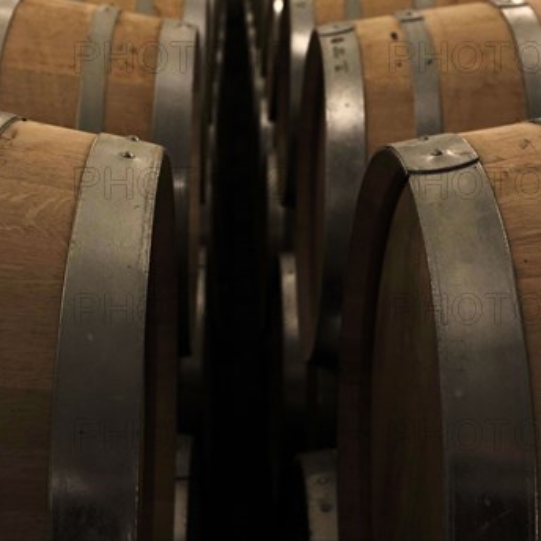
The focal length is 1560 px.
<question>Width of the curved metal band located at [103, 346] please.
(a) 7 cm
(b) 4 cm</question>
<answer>a</answer>
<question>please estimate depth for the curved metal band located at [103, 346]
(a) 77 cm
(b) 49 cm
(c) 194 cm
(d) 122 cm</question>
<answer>d</answer>
